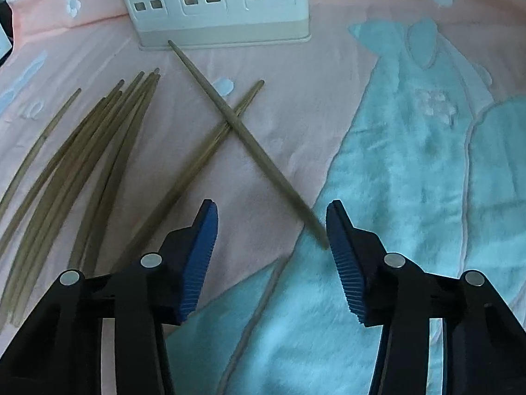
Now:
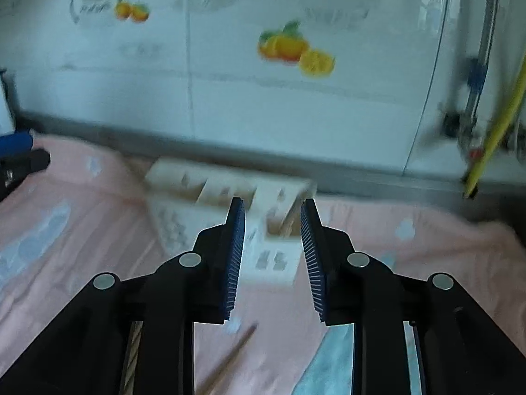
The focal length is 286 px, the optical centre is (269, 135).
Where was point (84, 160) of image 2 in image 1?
[63, 2]
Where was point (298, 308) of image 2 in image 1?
[319, 59]
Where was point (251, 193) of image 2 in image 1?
out of view
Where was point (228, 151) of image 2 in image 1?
out of view
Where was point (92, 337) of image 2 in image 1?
on the gripper
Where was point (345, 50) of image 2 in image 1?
out of view
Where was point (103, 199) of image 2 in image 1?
[82, 30]
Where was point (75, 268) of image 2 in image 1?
[41, 93]
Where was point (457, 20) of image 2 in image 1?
out of view
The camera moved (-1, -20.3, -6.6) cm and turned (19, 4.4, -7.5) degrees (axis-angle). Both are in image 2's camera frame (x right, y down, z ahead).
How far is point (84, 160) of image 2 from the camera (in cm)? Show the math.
In image 1: (63, 2)
Lens distortion: too large to triangulate
Depth by eye ≈ 46.9 cm
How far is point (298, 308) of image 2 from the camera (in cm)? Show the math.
In image 1: (319, 59)
Lens distortion: too large to triangulate
Depth by eye ≈ 32.0 cm
